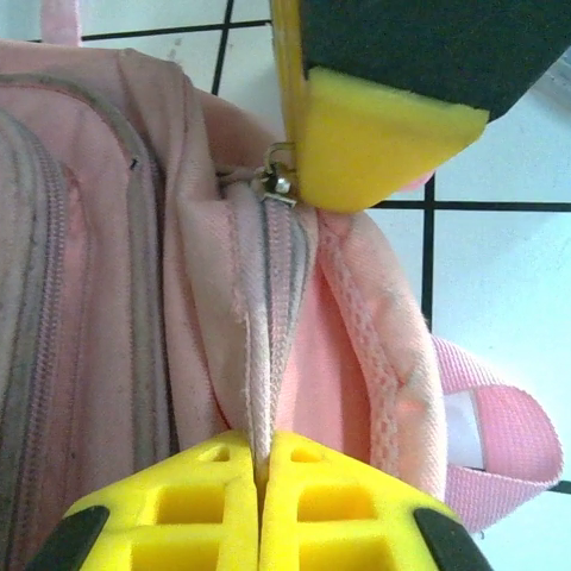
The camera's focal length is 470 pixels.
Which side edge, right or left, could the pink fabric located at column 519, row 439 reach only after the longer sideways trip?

left

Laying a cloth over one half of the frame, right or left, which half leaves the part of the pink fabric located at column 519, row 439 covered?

right

